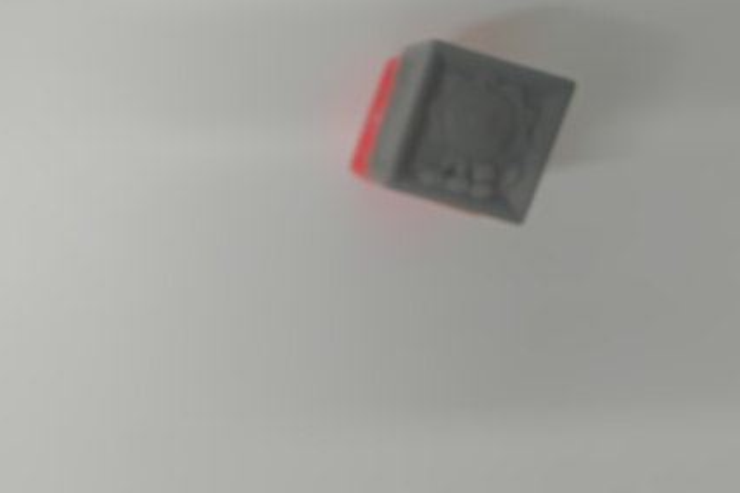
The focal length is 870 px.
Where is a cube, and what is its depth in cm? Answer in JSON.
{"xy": [462, 125], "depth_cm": 32.1}
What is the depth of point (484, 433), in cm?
46.5
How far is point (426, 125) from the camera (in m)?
0.32
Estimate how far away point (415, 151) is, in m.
0.32
